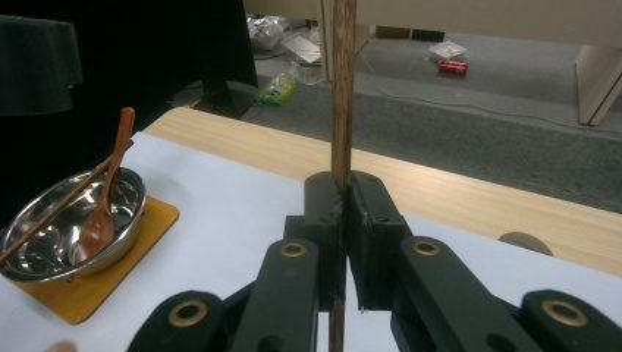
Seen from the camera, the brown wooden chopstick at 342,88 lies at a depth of 3.1 in.
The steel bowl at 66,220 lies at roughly 13.5 in from the camera.
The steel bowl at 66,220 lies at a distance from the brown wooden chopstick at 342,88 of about 15.2 in.
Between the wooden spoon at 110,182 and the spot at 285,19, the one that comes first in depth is the wooden spoon at 110,182.
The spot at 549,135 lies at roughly 53.1 in from the camera.
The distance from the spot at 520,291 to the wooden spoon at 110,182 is 16.0 in.
